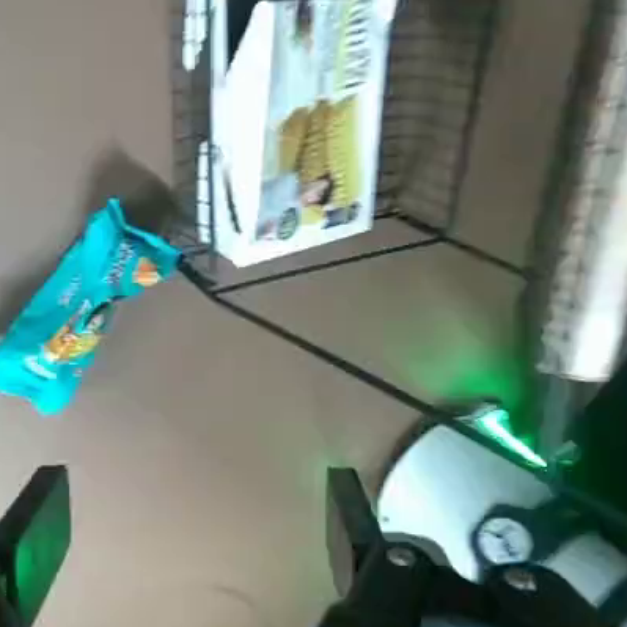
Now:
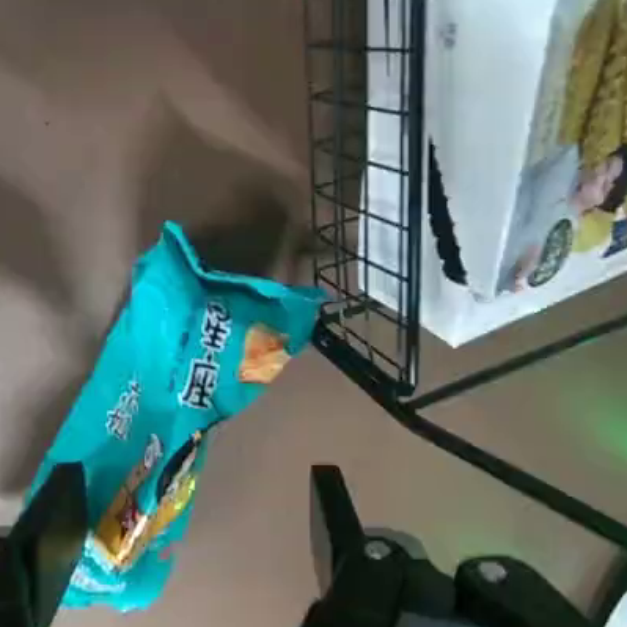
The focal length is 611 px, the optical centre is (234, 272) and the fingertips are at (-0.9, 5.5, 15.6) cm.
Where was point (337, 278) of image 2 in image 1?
[190, 234]
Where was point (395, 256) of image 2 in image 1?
[211, 221]
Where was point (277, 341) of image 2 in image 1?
[155, 267]
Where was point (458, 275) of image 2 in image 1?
[237, 230]
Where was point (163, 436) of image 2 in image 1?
[91, 298]
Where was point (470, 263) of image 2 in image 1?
[242, 224]
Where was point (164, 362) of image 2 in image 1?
[97, 262]
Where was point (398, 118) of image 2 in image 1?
[208, 157]
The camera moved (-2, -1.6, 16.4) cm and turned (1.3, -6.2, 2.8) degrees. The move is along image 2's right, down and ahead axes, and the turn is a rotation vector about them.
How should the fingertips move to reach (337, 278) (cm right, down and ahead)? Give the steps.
In image 1: (190, 234)
Lens distortion: small
With the camera's turn undone = (190, 234) rotated by (-1.3, 6.2, -2.8) degrees = (255, 249)
Disparity in x = 255 - 337 = -82 px
Pixels from centre = 255 - 234 = 21 px
Depth = (focal length * move right - pixels from centre * move ahead) / disparity = (611 * (-2) - 21 * 16.4) / (-82) = (-1222 - 344.4) / (-82) = -1566.4 / (-82) = 19.1 cm
Right of the camera = (x - centre x) * depth / focal length = (337 - 234) * 19.1 / 611 = 3.2 cm
Down from the camera = (y - centre y) * depth / focal length = (278 - 272) * 19.1 / 611 = 0.2 cm
Offset = (right, down, depth) - fingertips = (3.2, 0.2, 19.1) - (-0.9, 5.5, 15.6) = (4.1, -5.3, 3.5) cm
Between the fingers? no
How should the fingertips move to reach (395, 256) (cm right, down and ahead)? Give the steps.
In image 1: (211, 221)
Lens distortion: small
With the camera's turn undone = (211, 221) rotated by (-1.3, 6.2, -2.8) degrees = (275, 234)
Disparity in x = 275 - 395 = -120 px
Pixels from centre = 275 - 234 = 41 px
Depth = (focal length * move right - pixels from centre * move ahead) / disparity = (611 * (-2) - 41 * 16.4) / (-120) = (-1222 - 672.4) / (-120) = -1894.4 / (-120) = 15.8 cm
Right of the camera = (x - centre x) * depth / focal length = (395 - 234) * 15.8 / 611 = 4.2 cm
Down from the camera = (y - centre y) * depth / focal length = (256 - 272) * 15.8 / 611 = -0.4 cm
Offset = (right, down, depth) - fingertips = (4.2, -0.4, 15.8) - (-0.9, 5.5, 15.6) = (5.1, -5.9, 0.2) cm
Between the fingers? no
